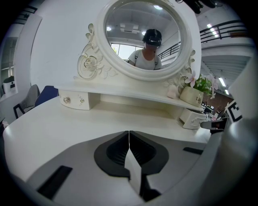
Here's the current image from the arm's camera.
Prompt: Say the depth of the spot at pixel (145, 70). (Unit: metres) Just the number.
Response: 0.250

Prompt: Identify the one closer to the camera: the spot at pixel (114, 97) or the spot at pixel (110, 107).
Response: spot at pixel (110, 107)

Prompt: Which is closer to where the photo was taken from, the spot at pixel (164, 130) or the spot at pixel (101, 109)?
Response: spot at pixel (164, 130)

Prompt: How far are the spot at pixel (172, 86) and the spot at pixel (85, 52) from each other, in metres? Just the number.
Response: 0.436

Prompt: What is the distance between the camera and the spot at pixel (172, 86), in metres? Just the number.
Response: 0.229

Prompt: Depth reading at the spot at pixel (85, 52), in metres? Just the number.
Response: 0.211

